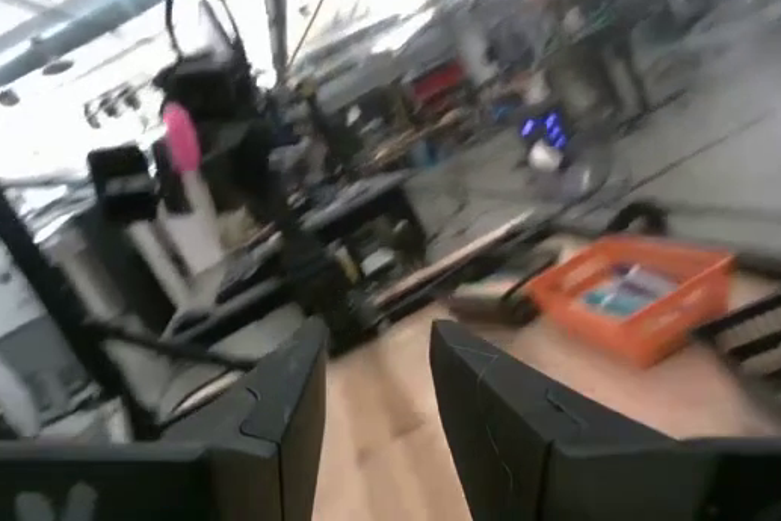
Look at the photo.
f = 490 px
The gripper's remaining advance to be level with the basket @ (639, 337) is 24 cm.
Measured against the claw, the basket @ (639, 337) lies right.
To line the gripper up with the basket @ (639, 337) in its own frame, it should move 24 cm right and 15 cm down.
